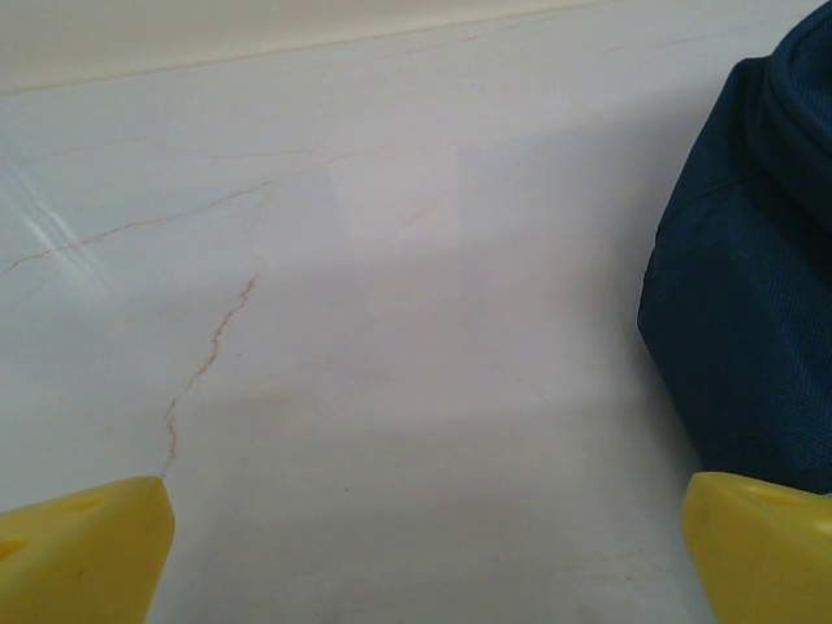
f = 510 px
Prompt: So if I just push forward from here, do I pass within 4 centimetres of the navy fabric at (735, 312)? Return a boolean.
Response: False

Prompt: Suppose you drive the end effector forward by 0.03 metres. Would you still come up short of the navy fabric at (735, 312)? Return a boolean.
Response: True

